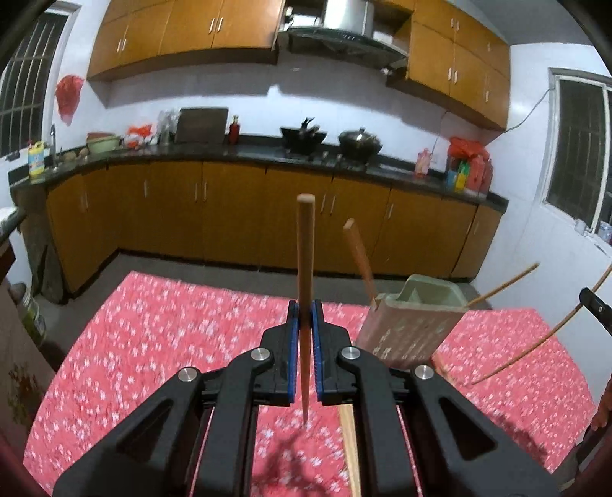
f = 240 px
Q: Determine whether the kitchen counter located at column 244, row 152 or the pale wooden stick located at column 350, row 447 is closer to the camera.
A: the pale wooden stick
Q: Determine whether the point at column 251, row 321 or the bench located at column 152, row 337 is closer to the camera.
A: the bench located at column 152, row 337
Q: Determine whether the point at column 366, row 108 or the green utensil holder located at column 416, row 321 is closer to the camera.
A: the green utensil holder located at column 416, row 321
